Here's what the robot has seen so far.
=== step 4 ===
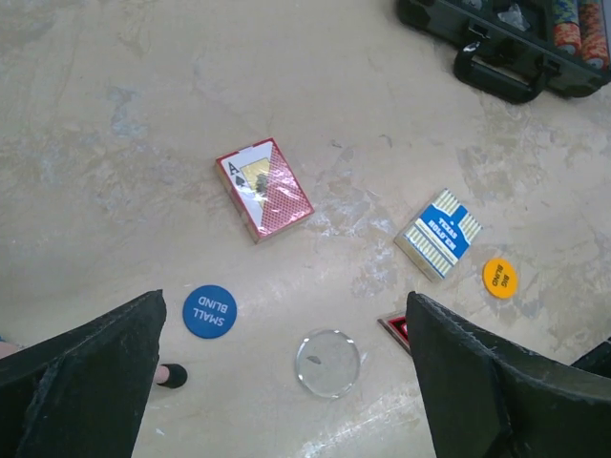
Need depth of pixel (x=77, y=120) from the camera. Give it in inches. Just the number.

15.3

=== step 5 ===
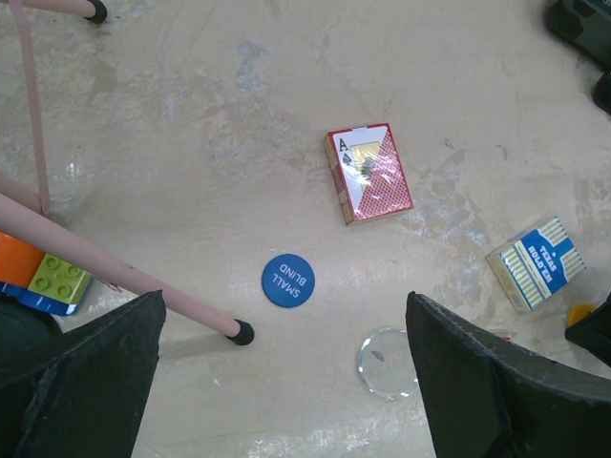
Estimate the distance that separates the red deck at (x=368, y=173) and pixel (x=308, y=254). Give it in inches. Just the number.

3.8

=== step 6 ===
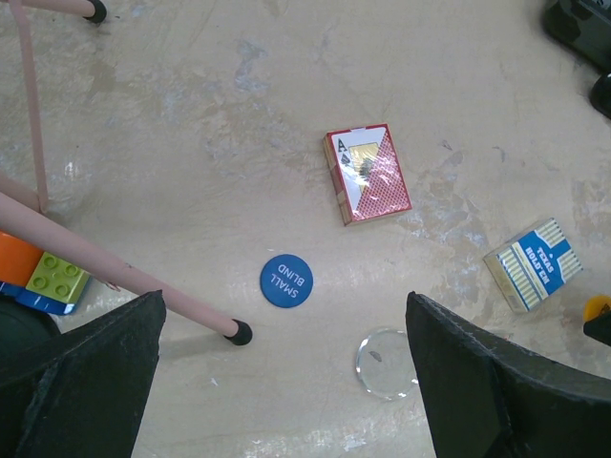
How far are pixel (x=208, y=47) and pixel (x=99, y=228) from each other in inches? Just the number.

8.0

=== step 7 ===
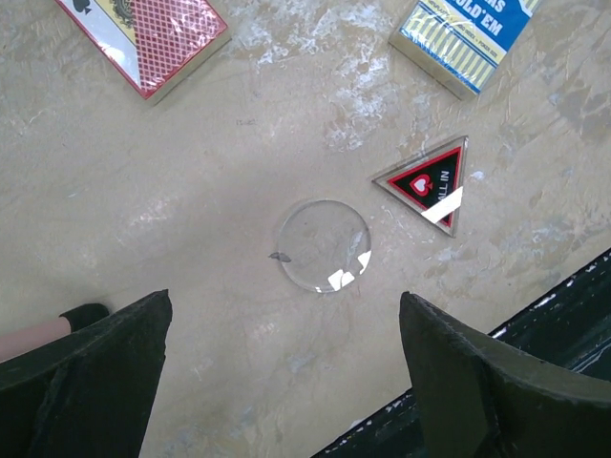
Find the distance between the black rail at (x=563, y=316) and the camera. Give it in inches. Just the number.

12.2

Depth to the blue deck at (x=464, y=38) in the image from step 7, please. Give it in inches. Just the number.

10.0

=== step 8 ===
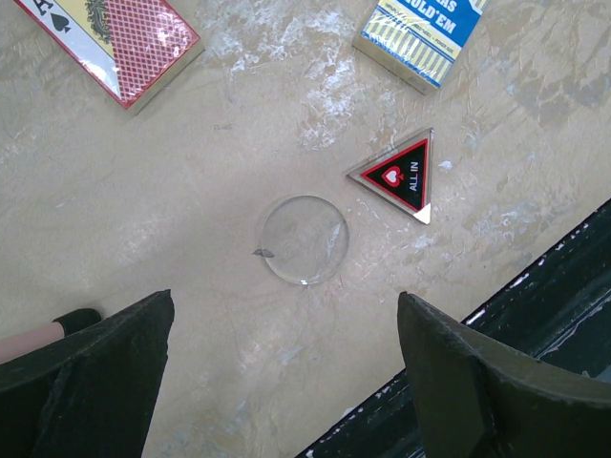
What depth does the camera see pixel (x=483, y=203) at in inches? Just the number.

12.4

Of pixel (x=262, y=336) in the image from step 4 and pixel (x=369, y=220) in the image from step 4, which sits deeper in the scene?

pixel (x=369, y=220) in the image from step 4

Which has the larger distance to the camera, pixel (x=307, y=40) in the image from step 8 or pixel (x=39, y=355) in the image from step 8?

pixel (x=307, y=40) in the image from step 8

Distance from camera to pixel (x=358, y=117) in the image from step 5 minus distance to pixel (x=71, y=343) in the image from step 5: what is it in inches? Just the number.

13.1

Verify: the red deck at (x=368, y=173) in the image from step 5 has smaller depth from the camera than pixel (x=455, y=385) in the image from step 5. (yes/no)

no

